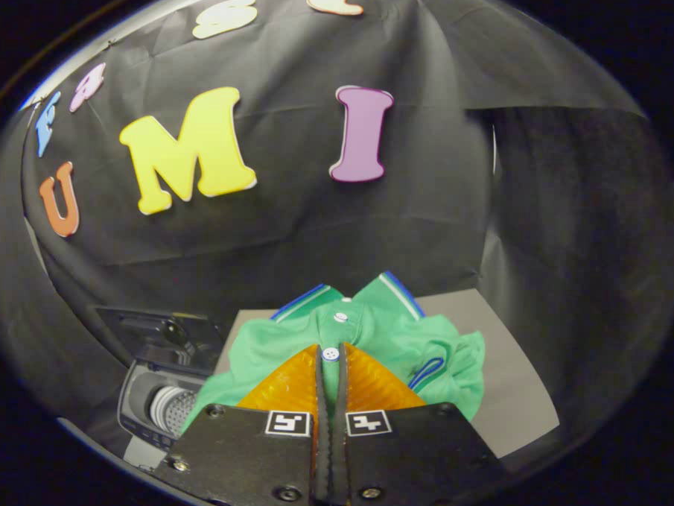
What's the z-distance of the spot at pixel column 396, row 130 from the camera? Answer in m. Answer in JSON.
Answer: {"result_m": 0.494}
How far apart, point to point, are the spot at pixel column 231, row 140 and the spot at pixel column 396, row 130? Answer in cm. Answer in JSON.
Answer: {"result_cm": 39.2}
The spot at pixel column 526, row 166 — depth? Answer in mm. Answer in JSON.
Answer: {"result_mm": 393}
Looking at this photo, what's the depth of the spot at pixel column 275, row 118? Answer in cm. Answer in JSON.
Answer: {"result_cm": 45.3}
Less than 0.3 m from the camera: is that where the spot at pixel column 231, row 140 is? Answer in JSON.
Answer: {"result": false}
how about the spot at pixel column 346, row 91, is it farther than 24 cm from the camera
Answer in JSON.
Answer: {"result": true}
